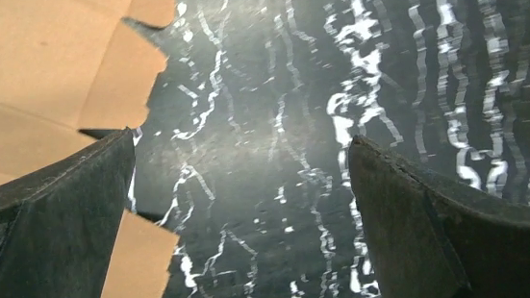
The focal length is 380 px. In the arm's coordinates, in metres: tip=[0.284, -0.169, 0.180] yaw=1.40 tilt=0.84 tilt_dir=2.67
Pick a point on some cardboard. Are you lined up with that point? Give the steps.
Cardboard: pixel (44, 62)
Going straight down, the gripper lands at: (178, 101)
Offset right in the picture ≈ -0.098 m
Offset up in the picture ≈ 0.031 m
Picture right, in the arm's axes = (cos(yaw), sin(yaw)) = (cos(1.40), sin(1.40)) = (0.170, 0.985)
Picture up, in the arm's axes = (-sin(yaw), cos(yaw)) = (-0.985, 0.170)
Move = offset right · picture right + offset up · picture up = -0.098 · (0.170, 0.985) + 0.031 · (-0.985, 0.170) = (-0.047, -0.091) m
Target = tip + move = (0.284, -0.169) + (-0.047, -0.091) = (0.237, -0.260) m
Length of the move = √((-0.047)² + (-0.091)²) = 0.102 m
Lined up (within 0.02 m)? 0.102 ≥ 0.02, so no
